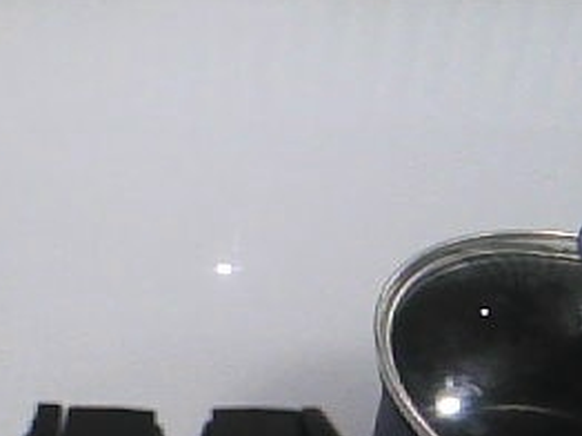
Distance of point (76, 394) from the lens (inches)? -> 18.7 inches
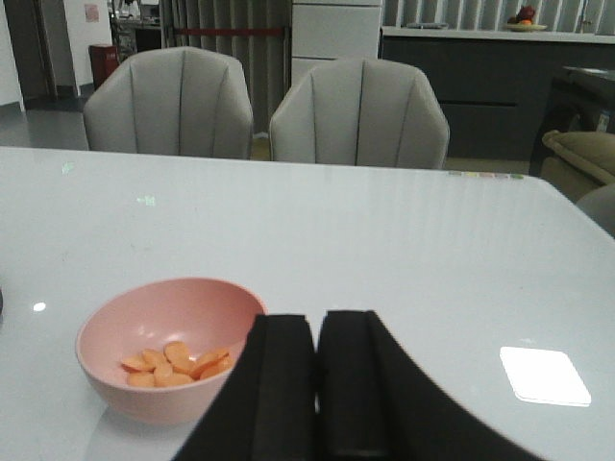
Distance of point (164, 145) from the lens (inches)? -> 55.5 inches
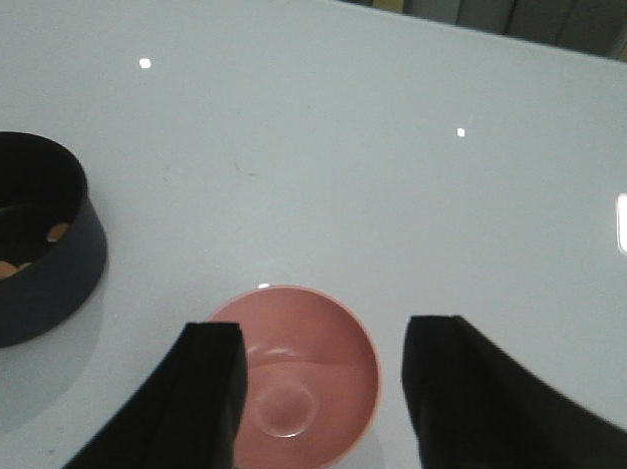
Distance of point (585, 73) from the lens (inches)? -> 26.6 inches
